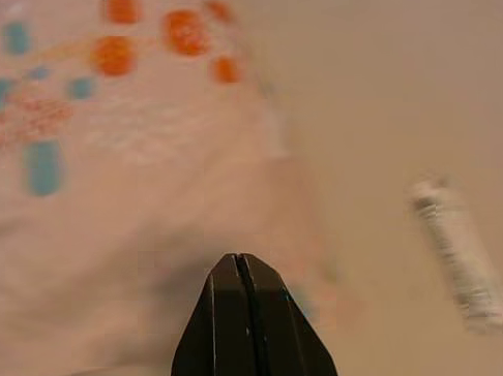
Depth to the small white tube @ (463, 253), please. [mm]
Around 386 mm
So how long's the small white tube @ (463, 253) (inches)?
Around 6.0 in
